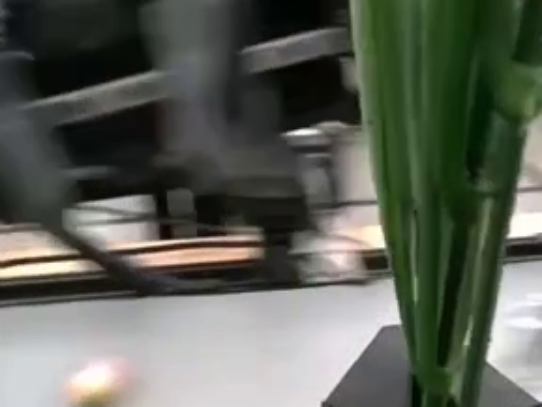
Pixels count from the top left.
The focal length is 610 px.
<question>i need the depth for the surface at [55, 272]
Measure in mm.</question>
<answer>746mm</answer>
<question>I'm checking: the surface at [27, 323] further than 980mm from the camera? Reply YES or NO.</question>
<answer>NO</answer>
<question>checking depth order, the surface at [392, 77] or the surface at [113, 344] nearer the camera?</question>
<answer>The surface at [392, 77]</answer>
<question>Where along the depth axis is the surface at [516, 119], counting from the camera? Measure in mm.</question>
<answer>61mm</answer>
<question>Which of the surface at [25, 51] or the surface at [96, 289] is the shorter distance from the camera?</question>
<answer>The surface at [25, 51]</answer>
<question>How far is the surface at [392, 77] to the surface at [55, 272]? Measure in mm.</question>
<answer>735mm</answer>
